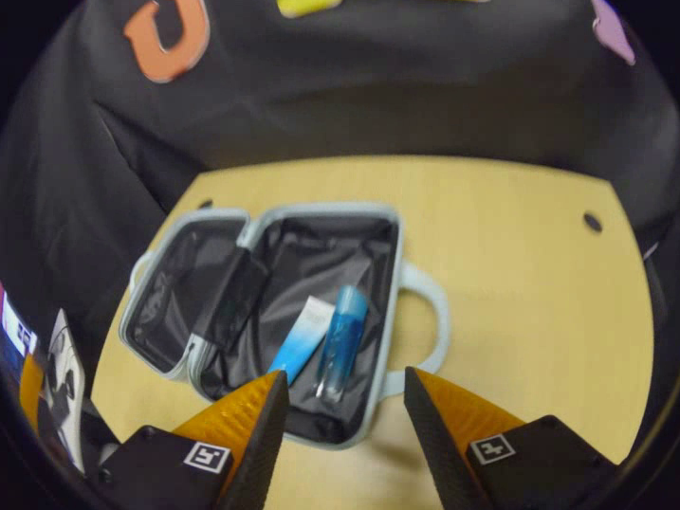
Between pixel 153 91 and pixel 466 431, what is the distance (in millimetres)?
651

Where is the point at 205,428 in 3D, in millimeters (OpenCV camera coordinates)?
(-50, 72, 90)

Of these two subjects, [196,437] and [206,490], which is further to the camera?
[196,437]

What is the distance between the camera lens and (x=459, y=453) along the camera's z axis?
7.4cm

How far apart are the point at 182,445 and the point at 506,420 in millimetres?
115

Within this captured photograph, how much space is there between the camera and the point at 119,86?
14.41 inches

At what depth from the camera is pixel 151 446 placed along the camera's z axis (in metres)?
0.067

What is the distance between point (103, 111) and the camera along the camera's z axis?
1.290 feet

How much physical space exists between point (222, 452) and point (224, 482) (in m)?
0.012

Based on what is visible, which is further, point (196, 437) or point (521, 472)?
point (196, 437)

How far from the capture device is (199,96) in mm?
469

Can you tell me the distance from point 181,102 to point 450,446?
2.128 ft

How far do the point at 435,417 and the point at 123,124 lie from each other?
2.227 feet

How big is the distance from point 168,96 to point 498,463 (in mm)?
660

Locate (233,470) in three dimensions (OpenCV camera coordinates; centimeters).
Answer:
(-3.3, 7.6, 7.0)

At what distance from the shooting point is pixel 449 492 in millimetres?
68

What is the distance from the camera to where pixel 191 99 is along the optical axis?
46.7 centimetres

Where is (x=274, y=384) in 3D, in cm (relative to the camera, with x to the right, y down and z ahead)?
(-3.0, 6.6, 12.7)

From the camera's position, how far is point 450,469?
0.241ft

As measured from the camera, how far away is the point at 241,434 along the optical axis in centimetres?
8.9
